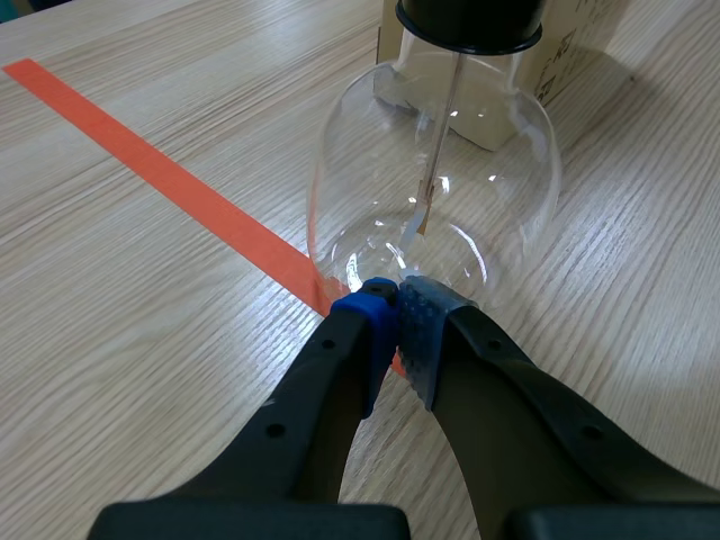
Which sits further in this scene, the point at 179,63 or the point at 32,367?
the point at 179,63

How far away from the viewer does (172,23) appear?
34.0 cm

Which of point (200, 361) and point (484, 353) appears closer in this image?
point (484, 353)

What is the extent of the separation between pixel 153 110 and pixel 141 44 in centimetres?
8.7

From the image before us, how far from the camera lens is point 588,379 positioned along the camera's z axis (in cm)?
18.4

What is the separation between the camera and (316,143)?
0.863 feet

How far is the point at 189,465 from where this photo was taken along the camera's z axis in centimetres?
15.7

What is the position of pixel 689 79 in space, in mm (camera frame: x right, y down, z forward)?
(245, -151, 330)

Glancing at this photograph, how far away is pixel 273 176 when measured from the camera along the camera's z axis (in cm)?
24.5

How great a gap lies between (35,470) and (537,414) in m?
0.170

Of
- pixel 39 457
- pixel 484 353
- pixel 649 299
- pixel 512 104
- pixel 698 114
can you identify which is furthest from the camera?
pixel 698 114

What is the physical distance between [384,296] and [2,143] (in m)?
0.263

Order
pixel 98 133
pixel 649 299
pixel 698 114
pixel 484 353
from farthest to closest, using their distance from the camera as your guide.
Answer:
pixel 698 114
pixel 98 133
pixel 649 299
pixel 484 353

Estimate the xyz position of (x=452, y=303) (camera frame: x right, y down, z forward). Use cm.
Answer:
(2.1, 0.6, 10.7)

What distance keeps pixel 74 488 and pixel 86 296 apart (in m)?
0.082

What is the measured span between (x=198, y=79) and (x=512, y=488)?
311mm

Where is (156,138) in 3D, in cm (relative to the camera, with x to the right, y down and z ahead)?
(-12.2, -8.3, 25.9)

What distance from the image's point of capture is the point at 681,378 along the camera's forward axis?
186 millimetres

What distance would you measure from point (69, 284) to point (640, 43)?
44.1 cm

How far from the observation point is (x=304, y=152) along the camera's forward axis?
258mm

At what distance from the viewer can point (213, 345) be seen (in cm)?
18.4

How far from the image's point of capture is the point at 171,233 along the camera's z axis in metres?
0.217

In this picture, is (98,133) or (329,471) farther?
(98,133)
